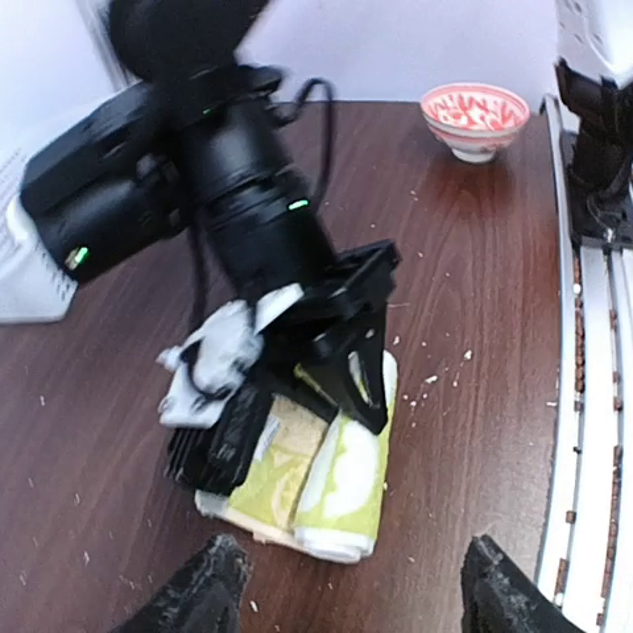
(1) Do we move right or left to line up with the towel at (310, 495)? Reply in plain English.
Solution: Going by the photo, left.
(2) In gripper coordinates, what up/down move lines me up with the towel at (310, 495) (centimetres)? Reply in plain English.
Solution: You'd move 8.4cm down.
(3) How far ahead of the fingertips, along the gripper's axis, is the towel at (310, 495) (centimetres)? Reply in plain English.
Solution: About 10.3cm along the axis.
